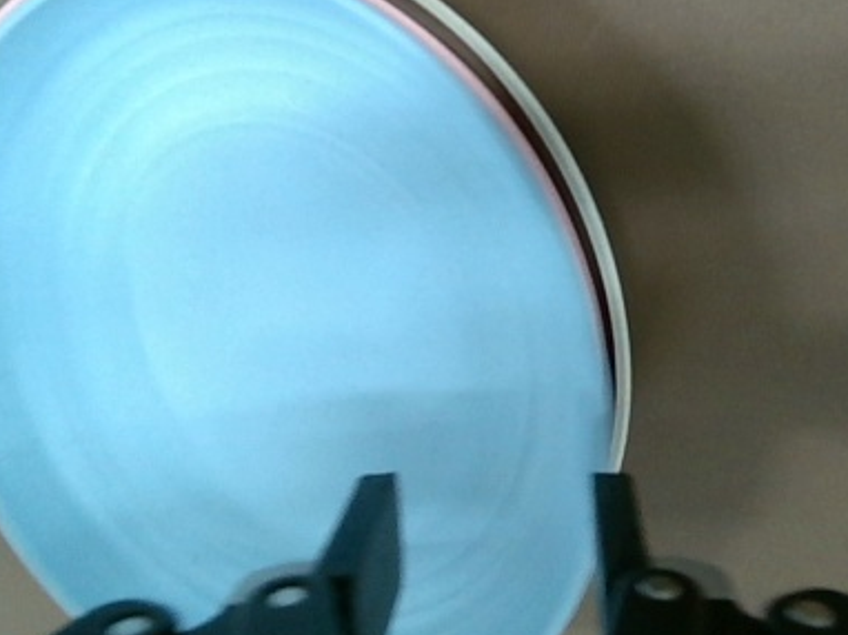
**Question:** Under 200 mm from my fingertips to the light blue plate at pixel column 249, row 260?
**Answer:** yes

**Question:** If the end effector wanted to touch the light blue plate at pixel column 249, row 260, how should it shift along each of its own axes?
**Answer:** left by 68 mm, up by 38 mm, forward by 70 mm

